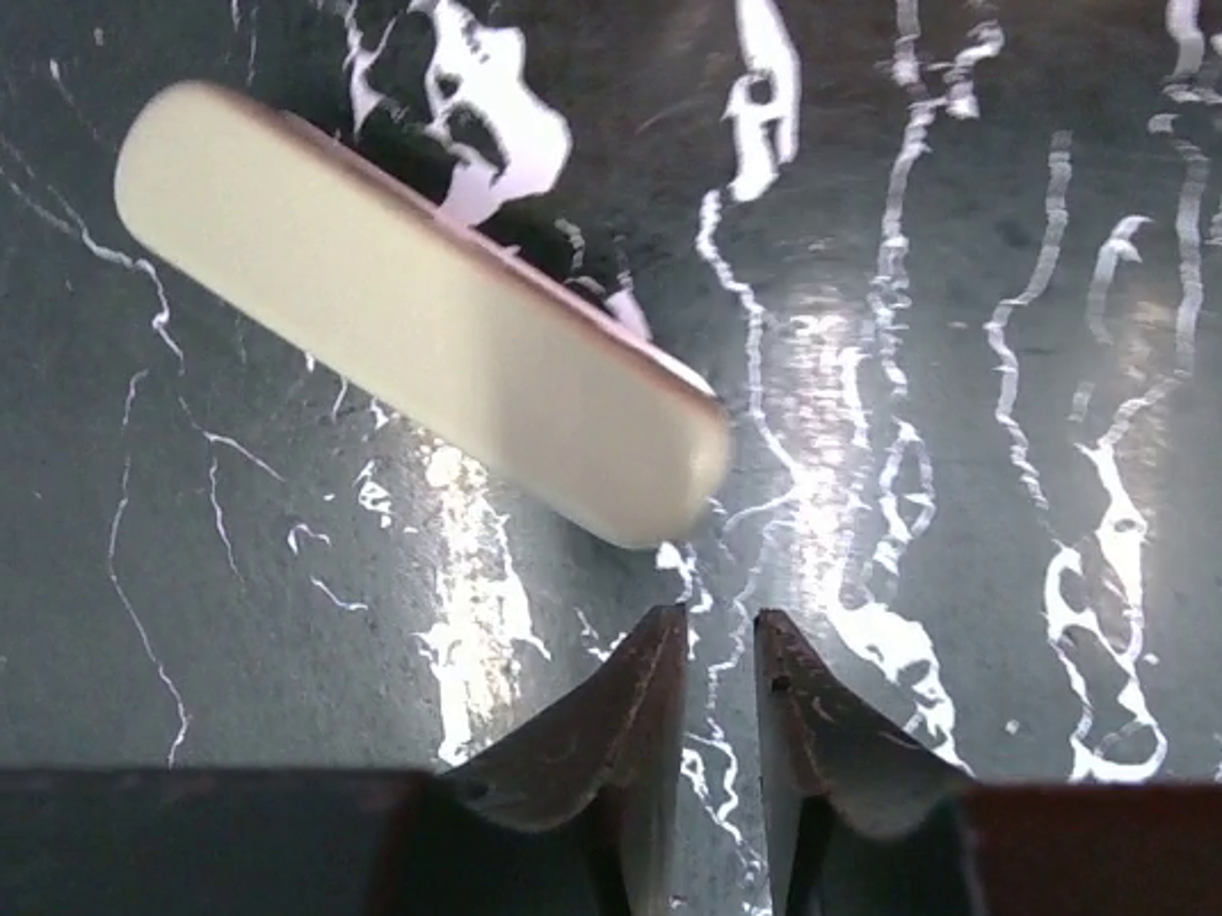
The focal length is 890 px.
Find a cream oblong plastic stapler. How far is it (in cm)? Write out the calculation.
Position in the image: (261, 206)
Endpoints: (134, 127), (708, 496)
Apparent size = sqrt((708 - 134)^2 + (496 - 127)^2) = 682 px
True size: about 10.3 cm
Depth = focal length * true size / apparent size = 890 * 10.3 / 682 = 13.4 cm
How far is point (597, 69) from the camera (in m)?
0.172
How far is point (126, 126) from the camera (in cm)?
16.3
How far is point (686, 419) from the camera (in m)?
0.136
